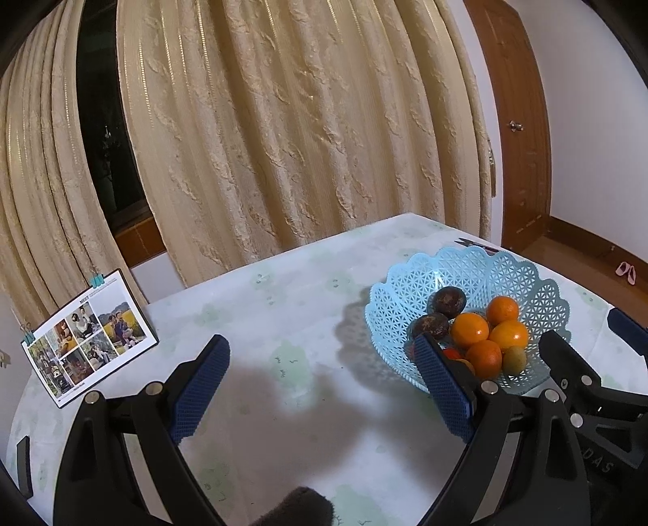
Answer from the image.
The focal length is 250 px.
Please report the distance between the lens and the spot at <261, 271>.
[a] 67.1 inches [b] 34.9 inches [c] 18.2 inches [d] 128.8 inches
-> [c]
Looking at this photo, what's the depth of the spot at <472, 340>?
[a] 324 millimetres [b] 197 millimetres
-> [b]
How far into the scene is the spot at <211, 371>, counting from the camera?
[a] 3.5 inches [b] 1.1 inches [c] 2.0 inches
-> [a]
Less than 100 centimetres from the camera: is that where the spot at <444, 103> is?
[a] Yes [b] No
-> [a]
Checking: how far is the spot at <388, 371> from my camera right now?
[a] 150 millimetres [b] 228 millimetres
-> [b]
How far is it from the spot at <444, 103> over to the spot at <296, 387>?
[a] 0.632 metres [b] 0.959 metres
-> [b]
